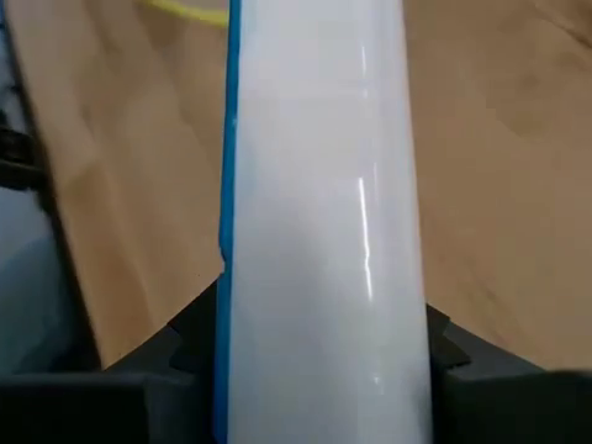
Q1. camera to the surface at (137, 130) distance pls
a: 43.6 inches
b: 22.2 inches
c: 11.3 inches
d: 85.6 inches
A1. c

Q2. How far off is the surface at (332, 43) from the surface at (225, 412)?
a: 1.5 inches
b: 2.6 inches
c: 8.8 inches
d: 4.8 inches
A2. b

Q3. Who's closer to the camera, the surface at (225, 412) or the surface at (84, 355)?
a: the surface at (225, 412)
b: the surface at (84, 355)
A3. a

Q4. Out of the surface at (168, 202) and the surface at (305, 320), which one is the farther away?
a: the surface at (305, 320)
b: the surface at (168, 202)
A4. b

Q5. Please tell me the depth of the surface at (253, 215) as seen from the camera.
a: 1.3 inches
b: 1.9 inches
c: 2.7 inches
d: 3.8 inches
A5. c

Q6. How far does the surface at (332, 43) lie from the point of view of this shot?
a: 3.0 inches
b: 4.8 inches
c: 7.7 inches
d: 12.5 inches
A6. a

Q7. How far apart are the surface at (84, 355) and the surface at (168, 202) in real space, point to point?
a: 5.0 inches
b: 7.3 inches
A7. a

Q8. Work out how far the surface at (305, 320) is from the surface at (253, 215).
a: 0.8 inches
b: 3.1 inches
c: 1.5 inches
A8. a

